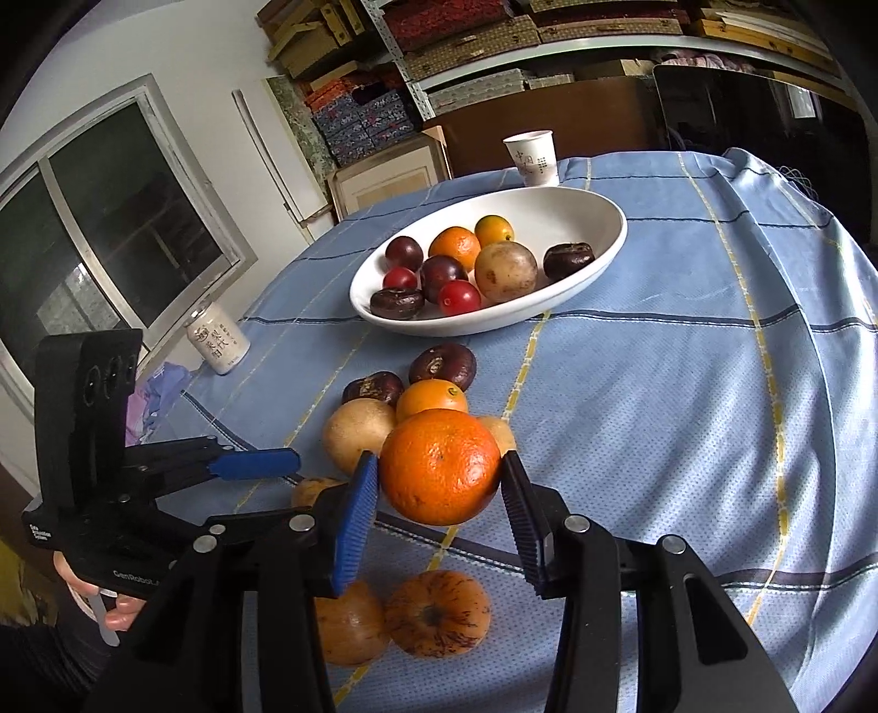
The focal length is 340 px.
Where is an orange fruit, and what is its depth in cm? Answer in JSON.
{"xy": [440, 459], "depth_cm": 11.0}
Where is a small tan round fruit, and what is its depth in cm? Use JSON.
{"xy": [361, 424], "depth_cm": 17.3}
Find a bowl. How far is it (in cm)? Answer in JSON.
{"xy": [547, 216], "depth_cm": 32.3}
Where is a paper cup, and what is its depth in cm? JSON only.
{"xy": [532, 150], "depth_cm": 37.7}
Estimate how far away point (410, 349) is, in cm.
26.2
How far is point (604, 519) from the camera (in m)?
0.127
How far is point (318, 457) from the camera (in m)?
0.220
